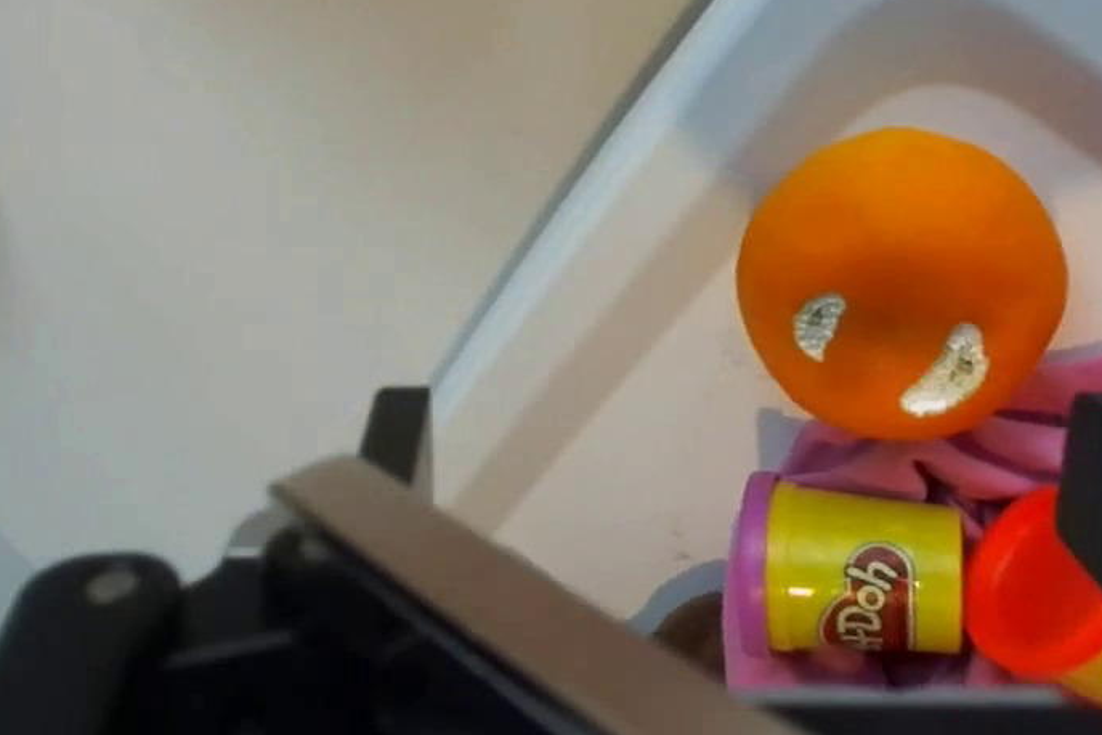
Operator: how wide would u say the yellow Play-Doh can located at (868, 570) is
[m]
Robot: About 0.050 m across.
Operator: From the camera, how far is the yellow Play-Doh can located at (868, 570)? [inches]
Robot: About 11.8 in from the camera.
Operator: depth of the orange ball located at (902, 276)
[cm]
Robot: It's about 26.3 cm away.
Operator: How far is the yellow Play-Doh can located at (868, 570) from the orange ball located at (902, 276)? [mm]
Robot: I'd say 84 mm.
